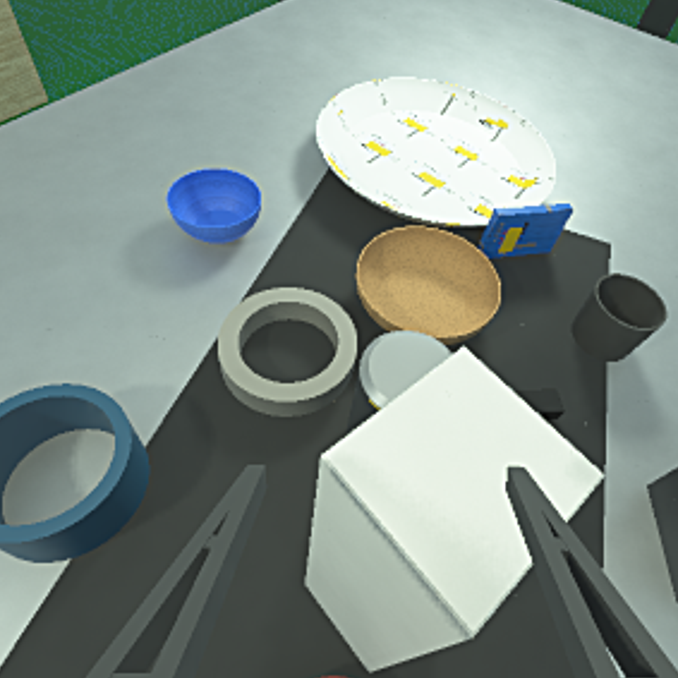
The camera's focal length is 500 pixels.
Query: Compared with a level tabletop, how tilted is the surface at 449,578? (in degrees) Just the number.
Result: 1
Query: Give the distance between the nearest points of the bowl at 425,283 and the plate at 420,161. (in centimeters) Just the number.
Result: 1.2
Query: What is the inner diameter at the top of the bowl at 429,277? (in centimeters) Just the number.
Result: 12.3
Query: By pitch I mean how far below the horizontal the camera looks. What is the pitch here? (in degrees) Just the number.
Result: 55
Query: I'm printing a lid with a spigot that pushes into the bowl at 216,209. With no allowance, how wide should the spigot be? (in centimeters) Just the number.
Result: 7.9
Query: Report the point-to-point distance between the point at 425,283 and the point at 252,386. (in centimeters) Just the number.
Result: 19.0
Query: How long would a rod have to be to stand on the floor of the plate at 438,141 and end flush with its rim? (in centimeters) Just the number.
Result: 2.8
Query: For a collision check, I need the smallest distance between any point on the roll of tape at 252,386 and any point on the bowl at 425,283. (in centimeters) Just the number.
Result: 1.6
